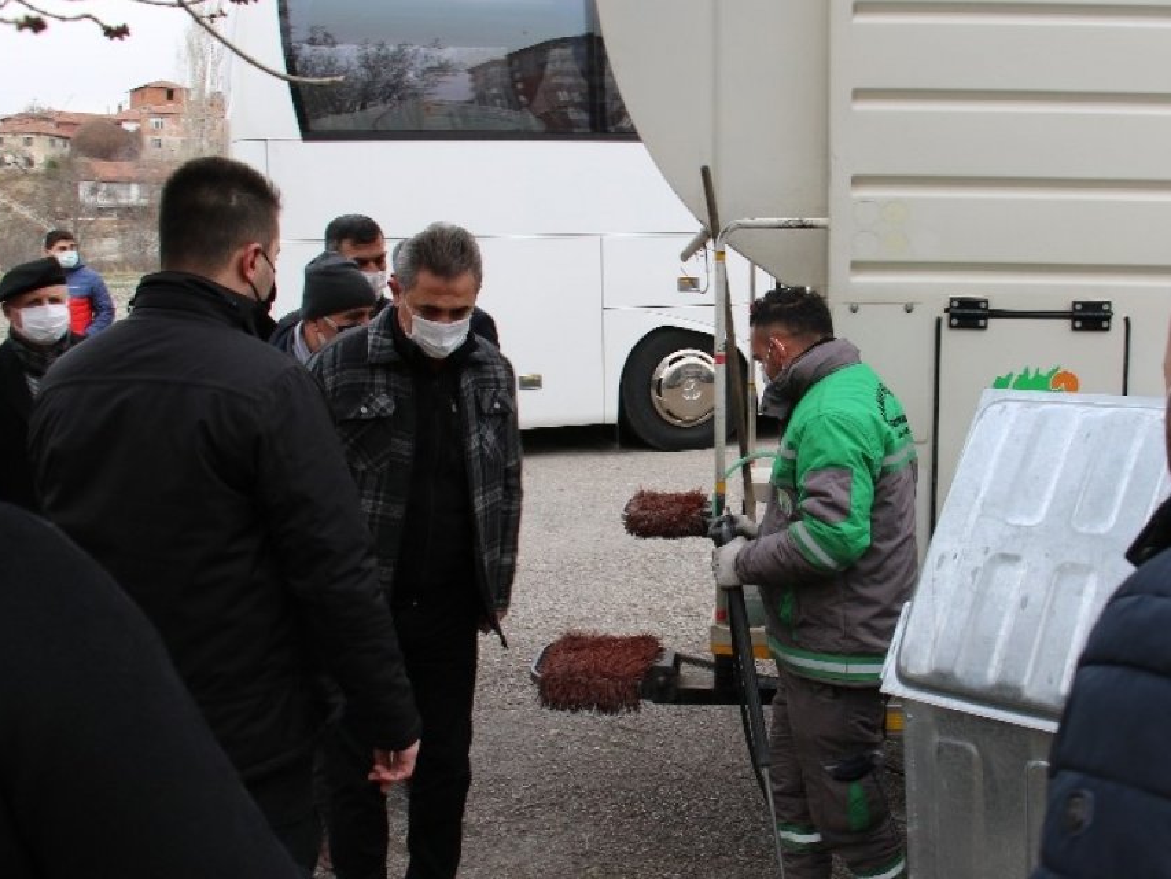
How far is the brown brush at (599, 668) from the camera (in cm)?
416.8
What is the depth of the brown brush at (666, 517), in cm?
482.4
